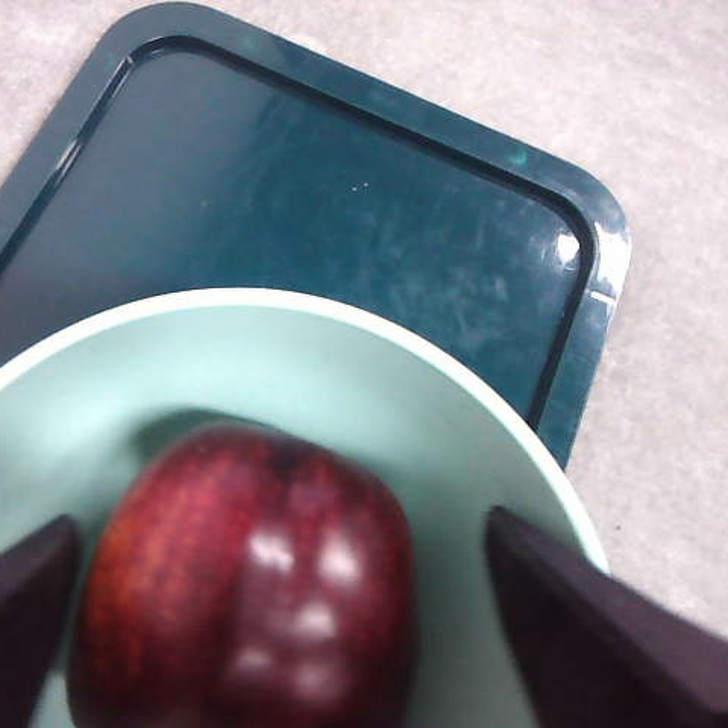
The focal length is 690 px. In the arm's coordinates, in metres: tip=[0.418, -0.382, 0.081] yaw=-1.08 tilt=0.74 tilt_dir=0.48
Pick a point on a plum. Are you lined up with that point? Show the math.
Plum: pixel (244, 592)
Going straight down, the gripper lands at: (290, 530)
Offset right in the picture: about -0.007 m
Offset up in the picture: about -0.011 m
Picture right, in the arm's axes = (cos(yaw), sin(yaw)) = (cos(-1.08), sin(-1.08)) = (0.471, -0.882)
Picture up, in the arm's axes = (-sin(yaw), cos(yaw)) = (0.882, 0.471)
Move = offset right * picture right + offset up * picture up = -0.007 * (0.471, -0.882) + (-0.011) * (0.882, 0.471) = (-0.013, 0.001) m
Target = tip + move = (0.418, -0.382) + (-0.013, 0.001) = (0.405, -0.381) m
Distance to move = sqrt((-0.013)^2 + 0.001^2) = 0.013 m
Lined up (within 0.02 m)? 0.013 < 0.02, so yes
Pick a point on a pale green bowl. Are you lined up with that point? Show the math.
Pale green bowl: pixel (288, 326)
Going straight down, the gripper lands at: (290, 530)
Offset right in the picture: about 0.000 m
Offset up in the picture: about 0.036 m
Picture right, in the arm's axes = (cos(yaw), sin(yaw)) = (cos(-1.08), sin(-1.08)) = (0.471, -0.882)
Picture up, in the arm's axes = (-sin(yaw), cos(yaw)) = (0.882, 0.471)
Move = offset right * picture right + offset up * picture up = 0.000 * (0.471, -0.882) + 0.036 * (0.882, 0.471) = (0.032, 0.017) m
Target = tip + move = (0.418, -0.382) + (0.032, 0.017) = (0.450, -0.365) m
Distance to move = sqrt(0.032^2 + 0.017^2) = 0.036 m
Lined up (within 0.02 m)? 0.036 >= 0.02, so no
